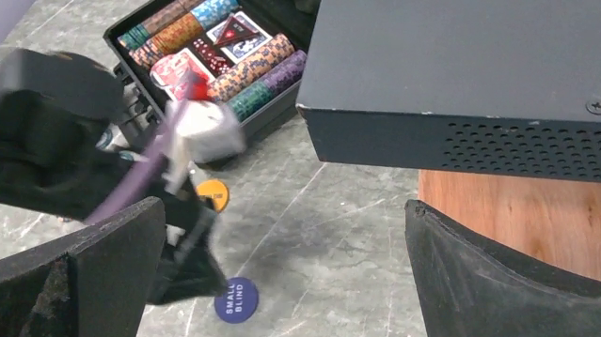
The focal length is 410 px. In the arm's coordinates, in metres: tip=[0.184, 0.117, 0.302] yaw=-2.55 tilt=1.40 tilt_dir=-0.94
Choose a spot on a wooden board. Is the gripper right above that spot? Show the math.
Wooden board: pixel (585, 225)
Going straight down, the gripper lands at: (361, 324)
Offset right in the picture ≈ 0.221 m
Offset up in the picture ≈ 0.080 m
Picture right, in the arm's axes = (cos(yaw), sin(yaw)) = (cos(-2.55), sin(-2.55)) = (-0.830, -0.558)
Picture up, in the arm's axes = (-sin(yaw), cos(yaw)) = (0.558, -0.830)
Move = offset right × picture right + offset up × picture up = 0.221 × (-0.830, -0.558) + 0.080 × (0.558, -0.830) = (-0.139, -0.190) m
Goal = tip + move = (0.184, 0.117) + (-0.139, -0.190) = (0.045, -0.073) m
Length of the move = √((-0.139)² + (-0.190)²) = 0.235 m
Lined up (within 0.02 m)? 0.235 ≥ 0.02, so no
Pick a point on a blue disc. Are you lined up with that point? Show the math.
Blue disc: pixel (236, 303)
Going straight down, the gripper lands at: (361, 324)
Offset right in the picture ≈ -0.129 m
Offset up in the picture ≈ 0.023 m
Picture right, in the arm's axes = (cos(yaw), sin(yaw)) = (cos(-2.55), sin(-2.55)) = (-0.830, -0.558)
Picture up, in the arm's axes = (-sin(yaw), cos(yaw)) = (0.558, -0.830)
Move = offset right × picture right + offset up × picture up = -0.129 × (-0.830, -0.558) + 0.023 × (0.558, -0.830) = (0.120, 0.053) m
Goal = tip + move = (0.184, 0.117) + (0.120, 0.053) = (0.304, 0.170) m
Length of the move = √(0.120² + 0.053²) = 0.131 m
Lined up (within 0.02 m)? 0.131 ≥ 0.02, so no
